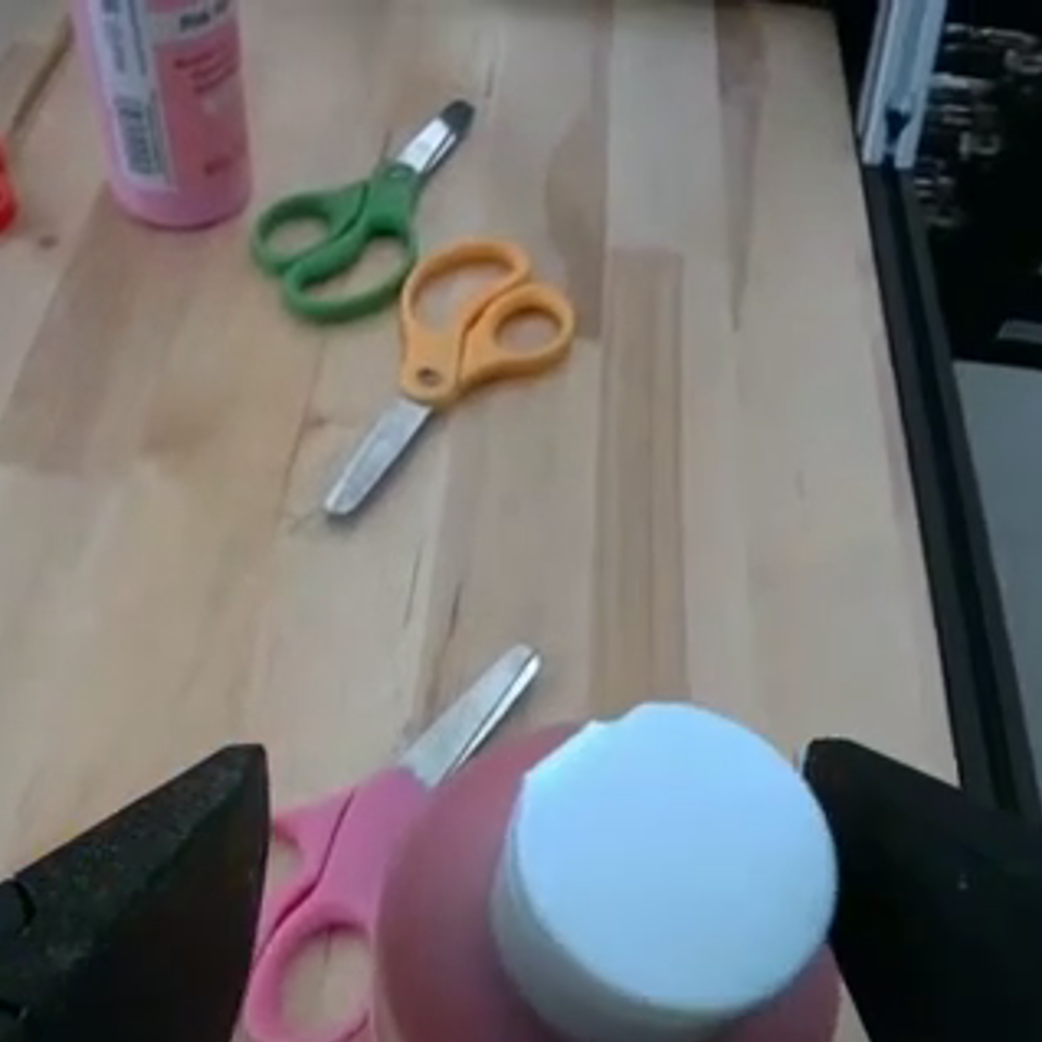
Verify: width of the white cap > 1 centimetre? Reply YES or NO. YES
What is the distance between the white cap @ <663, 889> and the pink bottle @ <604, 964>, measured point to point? 0.8 centimetres
